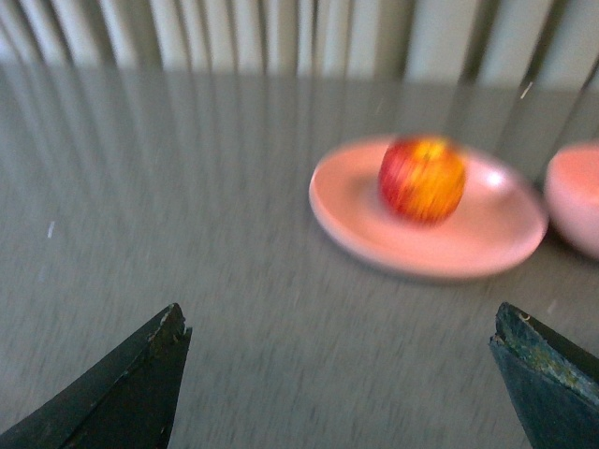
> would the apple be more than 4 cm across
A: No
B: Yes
B
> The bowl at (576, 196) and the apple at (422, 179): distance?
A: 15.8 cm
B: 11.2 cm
B
